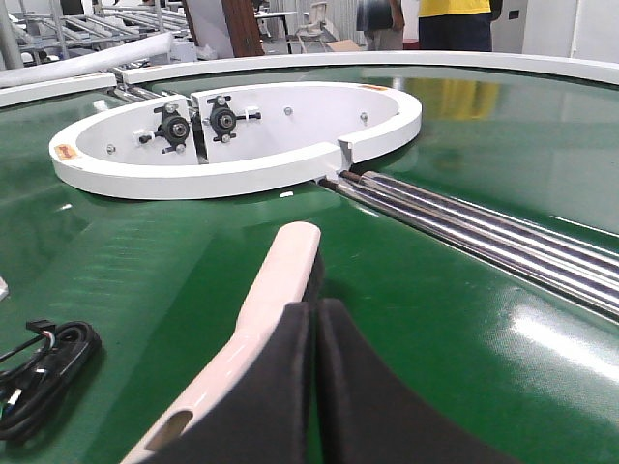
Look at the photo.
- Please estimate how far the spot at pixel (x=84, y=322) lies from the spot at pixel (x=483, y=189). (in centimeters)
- 46.2 centimeters
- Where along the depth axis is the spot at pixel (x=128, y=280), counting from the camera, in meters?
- 0.457 meters
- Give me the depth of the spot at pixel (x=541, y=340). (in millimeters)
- 344 millimeters
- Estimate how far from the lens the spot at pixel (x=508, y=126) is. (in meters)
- 0.833 meters
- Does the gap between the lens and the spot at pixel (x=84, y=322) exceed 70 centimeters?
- No
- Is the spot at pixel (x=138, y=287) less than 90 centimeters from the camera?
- Yes
